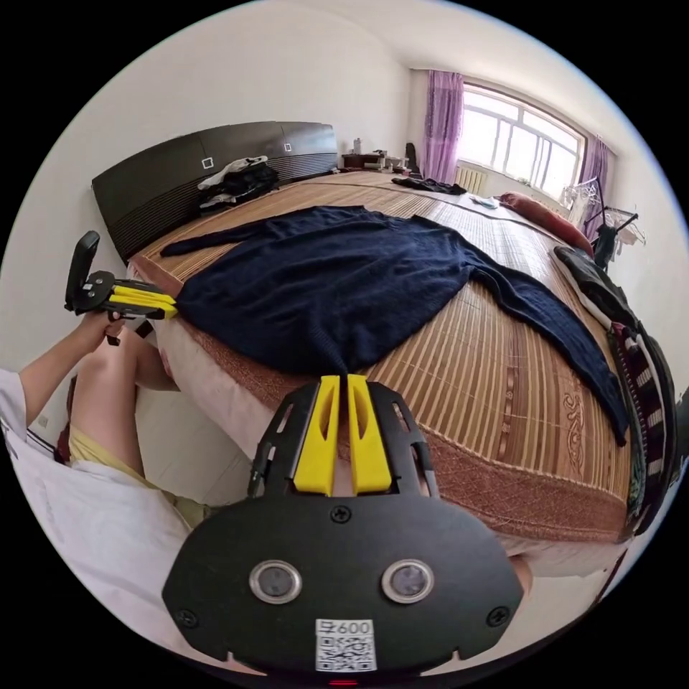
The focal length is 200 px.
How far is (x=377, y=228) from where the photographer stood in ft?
1.682

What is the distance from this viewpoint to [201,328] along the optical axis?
0.953ft

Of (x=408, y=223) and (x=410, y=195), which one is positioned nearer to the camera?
(x=408, y=223)

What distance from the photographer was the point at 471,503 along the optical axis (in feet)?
0.469

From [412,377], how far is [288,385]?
147 mm

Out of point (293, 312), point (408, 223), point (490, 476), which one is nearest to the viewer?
point (490, 476)

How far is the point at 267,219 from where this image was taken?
563mm

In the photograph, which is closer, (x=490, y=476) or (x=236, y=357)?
(x=490, y=476)

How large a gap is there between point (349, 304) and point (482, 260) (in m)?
0.399

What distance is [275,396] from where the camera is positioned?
223mm

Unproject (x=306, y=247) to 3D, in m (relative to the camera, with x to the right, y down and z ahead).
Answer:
(-0.088, -0.246, 0.432)

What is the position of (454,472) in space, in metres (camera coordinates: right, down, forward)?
(0.111, 0.120, 0.163)

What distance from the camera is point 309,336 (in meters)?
0.255

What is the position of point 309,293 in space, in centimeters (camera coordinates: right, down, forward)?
(-5.9, -10.1, 32.9)

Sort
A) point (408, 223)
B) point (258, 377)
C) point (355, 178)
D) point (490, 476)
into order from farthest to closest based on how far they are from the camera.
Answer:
point (355, 178)
point (408, 223)
point (258, 377)
point (490, 476)

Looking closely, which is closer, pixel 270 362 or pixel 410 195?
pixel 270 362

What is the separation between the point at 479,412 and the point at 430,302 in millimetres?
190

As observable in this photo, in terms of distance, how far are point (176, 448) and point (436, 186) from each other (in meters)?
2.266

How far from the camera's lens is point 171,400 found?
0.840 m

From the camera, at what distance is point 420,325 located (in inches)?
11.08

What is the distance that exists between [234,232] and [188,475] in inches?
39.16

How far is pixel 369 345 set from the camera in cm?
25.5

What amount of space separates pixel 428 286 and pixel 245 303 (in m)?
0.330
